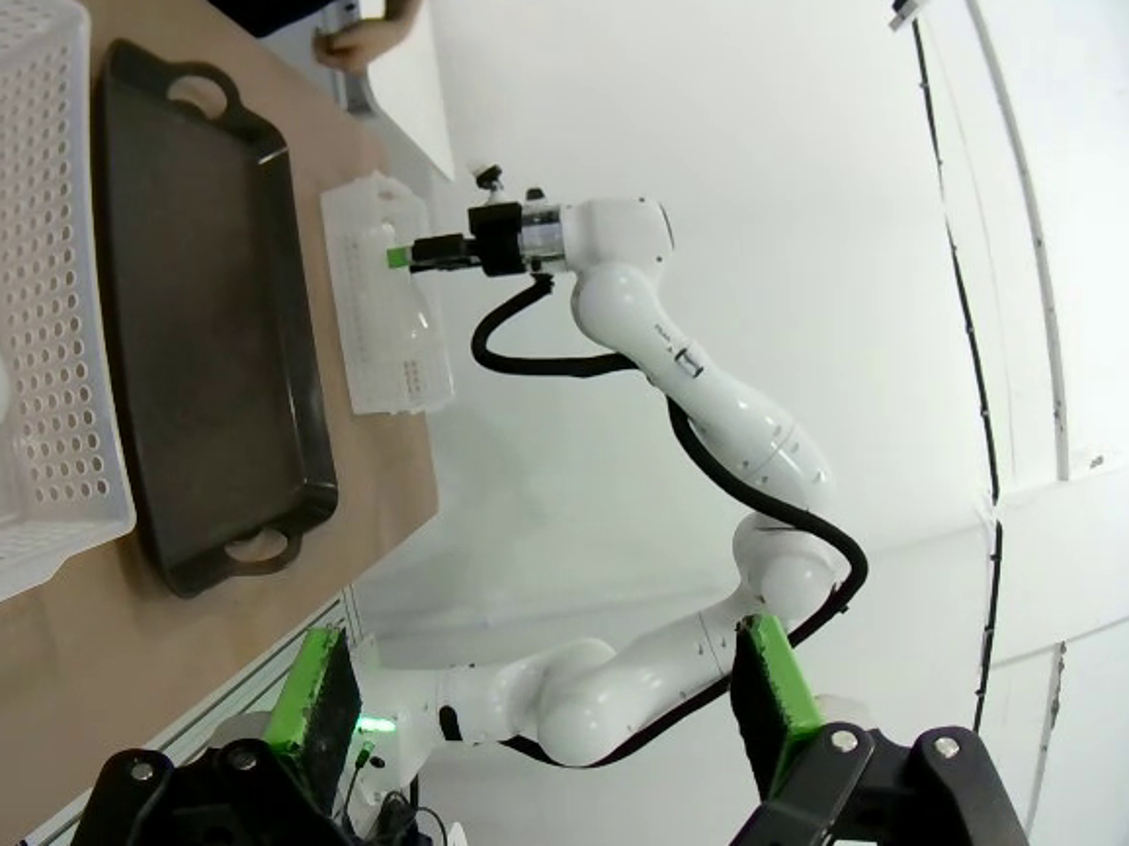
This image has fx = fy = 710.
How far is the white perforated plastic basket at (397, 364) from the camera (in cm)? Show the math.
Actual size ≈ 27.4 cm
Opposite edges: (368, 179), (404, 411)
Size in pixels = sqrt((404 - 368)^2 + (411 - 179)^2) = 235 px
Depth = focal length * actual size / size in pixels = 710 * 27.4 / 235 = 82.8 cm
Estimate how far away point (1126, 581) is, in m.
1.58
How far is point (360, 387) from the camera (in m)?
0.80
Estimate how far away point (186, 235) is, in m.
0.51
